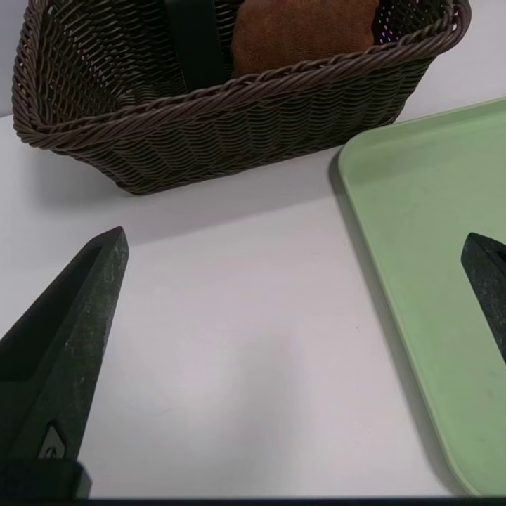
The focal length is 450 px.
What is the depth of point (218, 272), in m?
0.32
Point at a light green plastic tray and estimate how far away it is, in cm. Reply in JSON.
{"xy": [493, 169], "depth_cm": 32.7}
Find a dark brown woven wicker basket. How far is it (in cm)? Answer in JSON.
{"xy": [150, 135], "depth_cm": 28.8}
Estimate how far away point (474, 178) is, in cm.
32.5
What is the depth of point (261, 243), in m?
0.33
